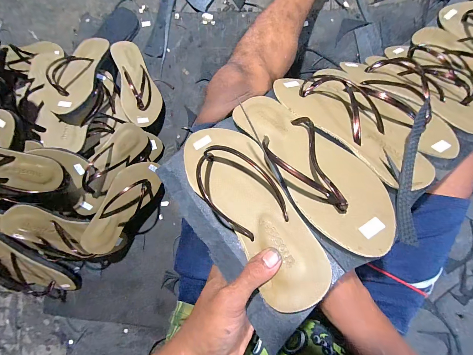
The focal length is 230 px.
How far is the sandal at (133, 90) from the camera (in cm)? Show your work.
Opposite edges: (113, 43), (152, 124)
Real size ≈ 22.4 cm
Apparent size = sqrt((152 - 113)^2 + (124 - 43)^2) = 90 px
Distance = focal length * real size / apparent size = 230 * 22.4 / 90 = 57.2 cm
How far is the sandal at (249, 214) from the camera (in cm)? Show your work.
Opposite edges: (201, 130), (314, 305)
Real size ≈ 24.0 cm
Apparent size = sqrt((314 - 201)^2 + (305 - 130)^2) = 208 px
Distance = focal length * real size / apparent size = 230 * 24.0 / 208 = 26.5 cm
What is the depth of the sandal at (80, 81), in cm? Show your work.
Opposite edges: (90, 38), (67, 123)
Real size ≈ 20.0 cm
Apparent size = sqrt((90 - 67)^2 + (123 - 38)^2) = 88 px
Distance = focal length * real size / apparent size = 230 * 20.0 / 88 = 52.3 cm
